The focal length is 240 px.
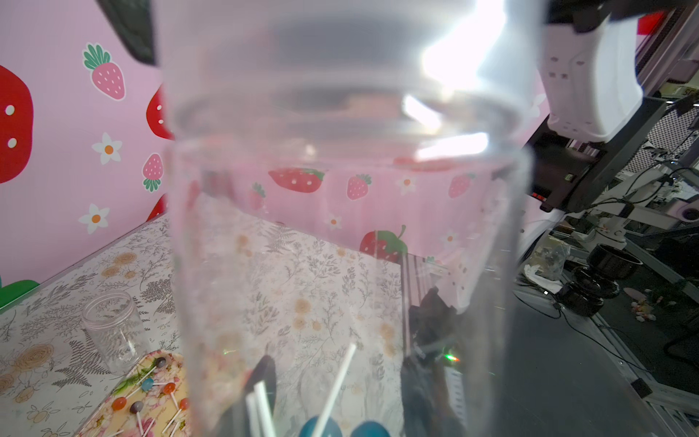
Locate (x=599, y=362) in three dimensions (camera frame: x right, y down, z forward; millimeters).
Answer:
(597, 290, 559)

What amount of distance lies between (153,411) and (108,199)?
459 millimetres

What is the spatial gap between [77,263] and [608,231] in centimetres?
157.8

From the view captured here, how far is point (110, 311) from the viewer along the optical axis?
17.29 inches

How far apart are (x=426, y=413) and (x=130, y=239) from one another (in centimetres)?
74.2

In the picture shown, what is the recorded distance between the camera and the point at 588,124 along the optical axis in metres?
0.230

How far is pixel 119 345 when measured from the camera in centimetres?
40.2

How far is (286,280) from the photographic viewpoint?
0.557 m

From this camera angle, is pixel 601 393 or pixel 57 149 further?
pixel 601 393

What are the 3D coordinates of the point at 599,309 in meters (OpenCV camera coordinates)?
(0.702, 0.210, 0.660)

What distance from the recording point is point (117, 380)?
367 mm

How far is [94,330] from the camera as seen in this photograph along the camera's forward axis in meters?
0.396

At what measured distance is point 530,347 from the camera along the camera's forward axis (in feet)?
1.823

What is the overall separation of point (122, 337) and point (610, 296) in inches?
42.65

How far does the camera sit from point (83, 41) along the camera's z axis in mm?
460

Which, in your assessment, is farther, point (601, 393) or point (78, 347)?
point (601, 393)

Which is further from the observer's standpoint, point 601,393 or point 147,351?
point 601,393

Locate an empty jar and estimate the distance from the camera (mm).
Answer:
[111, 328], 411 mm
